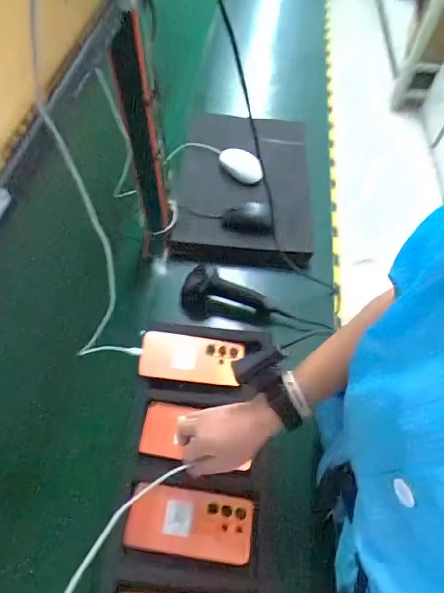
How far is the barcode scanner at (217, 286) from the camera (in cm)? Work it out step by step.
Opposite edges: (180, 295), (264, 297)
Real size across the line of sight ≈ 15.4 cm
Apparent size = √((264 − 180)² + (297 − 295)²) = 84 px
Focal length ≈ 390 px
Depth = focal length × real size ÷ apparent size = 390 × 15.4 ÷ 84 = 71.5 cm
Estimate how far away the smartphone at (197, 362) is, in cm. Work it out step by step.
Opposite edges: (143, 342), (244, 356)
Real size across the line of sight ≈ 17.2 cm
Apparent size = √((244 − 143)² + (356 − 342)²) = 102 px
Depth = focal length × real size ÷ apparent size = 390 × 17.2 ÷ 102 = 65.8 cm
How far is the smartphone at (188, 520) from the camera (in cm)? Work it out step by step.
Opposite edges: (127, 514), (252, 535)
Real size across the line of sight ≈ 17.3 cm
Apparent size = √((252 − 127)² + (535 − 514)²) = 127 px
Depth = focal length × real size ÷ apparent size = 390 × 17.3 ÷ 127 = 53.1 cm
